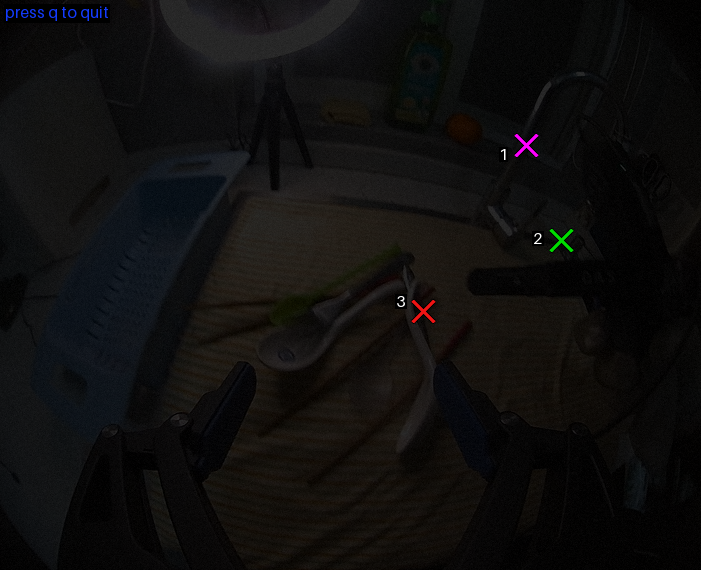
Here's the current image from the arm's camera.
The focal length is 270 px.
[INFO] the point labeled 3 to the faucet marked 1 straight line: 275 mm
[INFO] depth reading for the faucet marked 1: 266 mm
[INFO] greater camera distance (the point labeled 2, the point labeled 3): The point labeled 2
